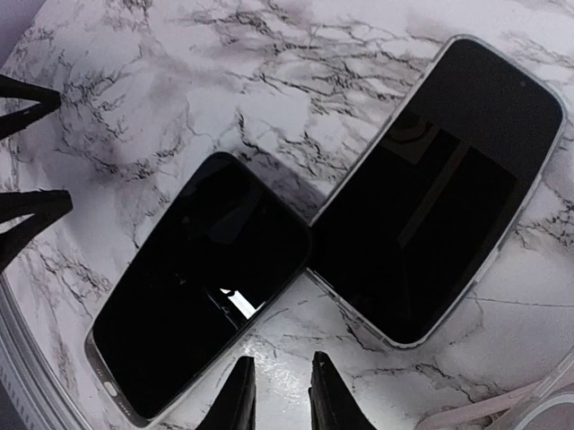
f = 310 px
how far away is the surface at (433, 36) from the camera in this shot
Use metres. 0.141 metres.
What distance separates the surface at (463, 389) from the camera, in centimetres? 11.1 centimetres.
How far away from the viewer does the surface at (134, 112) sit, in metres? 0.194 metres.
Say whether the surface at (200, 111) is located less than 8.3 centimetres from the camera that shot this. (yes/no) No.
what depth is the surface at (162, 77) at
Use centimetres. 19.2 centimetres.
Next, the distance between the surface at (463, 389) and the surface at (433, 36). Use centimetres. 18.5 centimetres.
